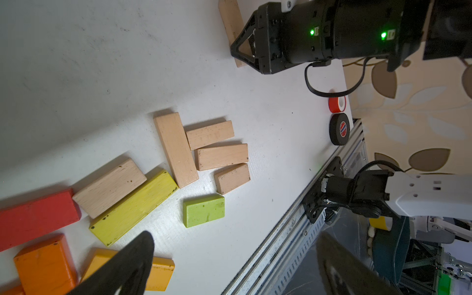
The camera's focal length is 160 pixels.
- How far from the tips of my gripper is the green block @ 204,210?
Options: 86 mm | 148 mm | 50 mm | 255 mm
- 148 mm
- To aim at the long orange block @ 43,261, where should the TCP go, across and up or down?
Options: right 171 mm / up 63 mm | right 171 mm / down 63 mm | left 171 mm / down 63 mm | left 171 mm / up 63 mm
- left 171 mm / down 63 mm
- In image terms, is the yellow plank @ 112,224 left of the end effector?
Options: No | Yes
- Yes
- Given the gripper's current pointing direction, how far ahead of the fingertips is the long orange block @ 43,261?
- 25 mm
- fingertips—the red plank @ 53,209 distance?
Options: 312 mm | 173 mm
- 173 mm
- How far does the hand have to reach forward to get level with the yellow plank @ 112,224?
Options: 127 mm | 59 mm
- 59 mm
